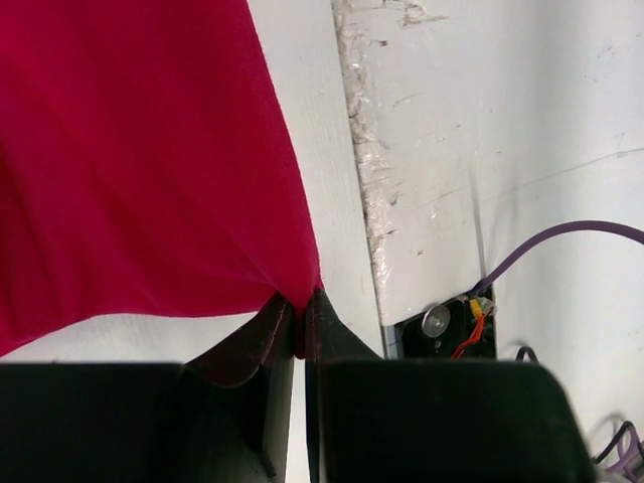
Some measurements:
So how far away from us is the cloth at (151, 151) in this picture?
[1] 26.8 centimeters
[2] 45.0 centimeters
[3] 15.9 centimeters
[3] 15.9 centimeters
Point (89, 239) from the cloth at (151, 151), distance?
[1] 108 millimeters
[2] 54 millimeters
[2] 54 millimeters
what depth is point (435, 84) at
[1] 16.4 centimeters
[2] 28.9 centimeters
[2] 28.9 centimeters
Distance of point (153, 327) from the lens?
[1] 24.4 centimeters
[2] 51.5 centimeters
[1] 24.4 centimeters
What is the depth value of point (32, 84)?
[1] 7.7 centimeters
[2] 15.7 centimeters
[2] 15.7 centimeters
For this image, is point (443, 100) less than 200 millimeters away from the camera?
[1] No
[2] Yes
[1] No
